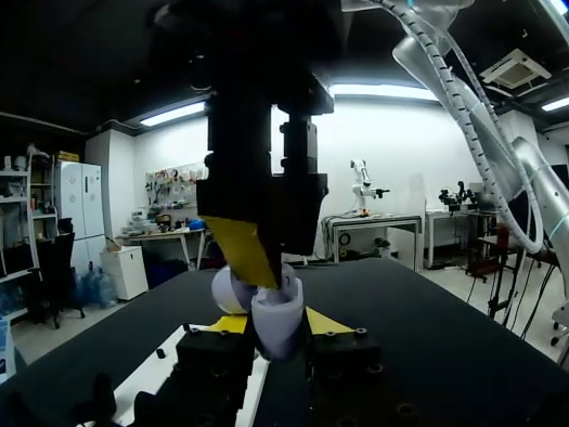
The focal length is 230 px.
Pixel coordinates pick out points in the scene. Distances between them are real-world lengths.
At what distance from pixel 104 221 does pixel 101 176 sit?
73.5cm

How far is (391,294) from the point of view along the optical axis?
0.401 meters

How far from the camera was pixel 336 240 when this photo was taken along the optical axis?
2296mm

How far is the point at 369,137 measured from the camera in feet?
9.893

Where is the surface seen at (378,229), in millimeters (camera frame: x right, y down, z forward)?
(1264, 202, 2886)

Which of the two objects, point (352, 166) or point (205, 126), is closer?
point (352, 166)

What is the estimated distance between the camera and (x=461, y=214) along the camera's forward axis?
2227 millimetres

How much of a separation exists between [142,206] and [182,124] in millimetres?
1511

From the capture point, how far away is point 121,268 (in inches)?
81.24

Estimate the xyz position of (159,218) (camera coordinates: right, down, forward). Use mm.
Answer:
(-1897, 57, 3126)

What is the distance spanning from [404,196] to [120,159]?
14.539 feet

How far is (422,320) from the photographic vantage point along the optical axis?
28.2 centimetres

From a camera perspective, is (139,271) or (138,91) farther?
(138,91)

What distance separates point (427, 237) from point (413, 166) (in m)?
1.052

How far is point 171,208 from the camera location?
3219 mm

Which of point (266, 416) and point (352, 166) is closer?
point (266, 416)

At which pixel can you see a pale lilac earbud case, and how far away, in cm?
[276,319], 9.5 cm

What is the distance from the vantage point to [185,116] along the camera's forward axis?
3.264 m
